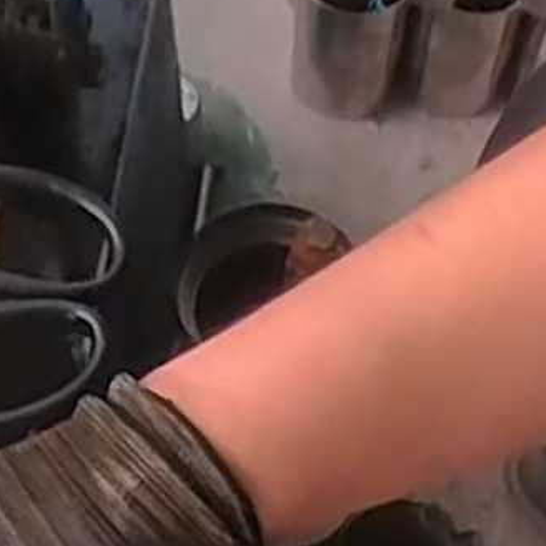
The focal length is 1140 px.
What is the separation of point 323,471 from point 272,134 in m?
0.73

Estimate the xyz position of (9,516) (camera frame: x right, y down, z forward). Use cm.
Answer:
(-5.7, 5.3, 24.7)

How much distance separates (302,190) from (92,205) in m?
0.57

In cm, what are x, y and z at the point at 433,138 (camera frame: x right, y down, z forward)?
(13.8, -11.4, 98.8)

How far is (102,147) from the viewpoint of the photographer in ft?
2.20

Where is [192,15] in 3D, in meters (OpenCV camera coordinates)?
(-0.068, -0.218, 1.002)

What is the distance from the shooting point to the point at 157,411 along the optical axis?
0.27 meters

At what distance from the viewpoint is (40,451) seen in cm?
26.8

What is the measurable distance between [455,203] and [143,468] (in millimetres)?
114

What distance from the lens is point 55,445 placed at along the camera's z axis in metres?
0.27

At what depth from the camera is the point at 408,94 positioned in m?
1.00

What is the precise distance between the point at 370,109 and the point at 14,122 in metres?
0.43

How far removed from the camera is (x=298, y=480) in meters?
0.27

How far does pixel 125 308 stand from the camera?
767 mm

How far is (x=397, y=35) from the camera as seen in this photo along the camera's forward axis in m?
0.94

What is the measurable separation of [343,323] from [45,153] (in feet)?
1.31

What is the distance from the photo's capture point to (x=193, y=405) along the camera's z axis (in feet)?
0.89

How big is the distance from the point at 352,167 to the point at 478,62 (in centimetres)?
13.5

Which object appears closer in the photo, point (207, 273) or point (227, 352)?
point (227, 352)
